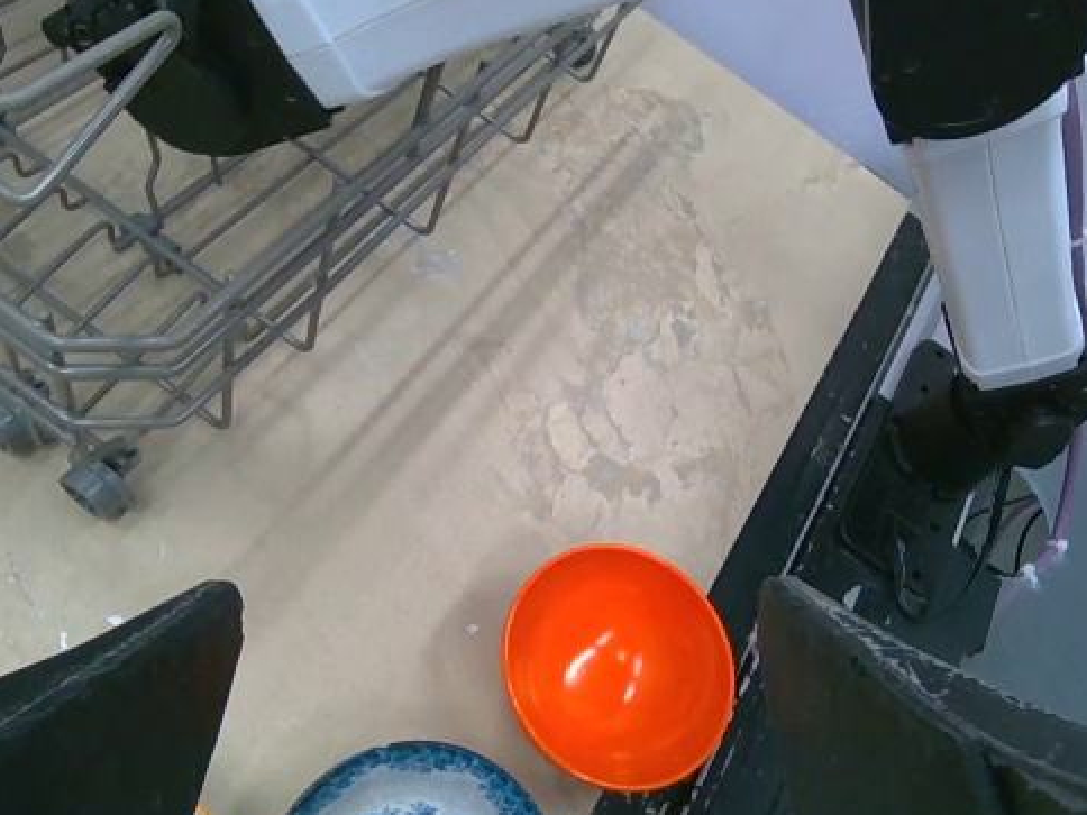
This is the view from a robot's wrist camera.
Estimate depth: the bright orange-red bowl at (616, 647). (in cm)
~43.3 cm
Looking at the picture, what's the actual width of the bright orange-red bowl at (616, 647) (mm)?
~109 mm
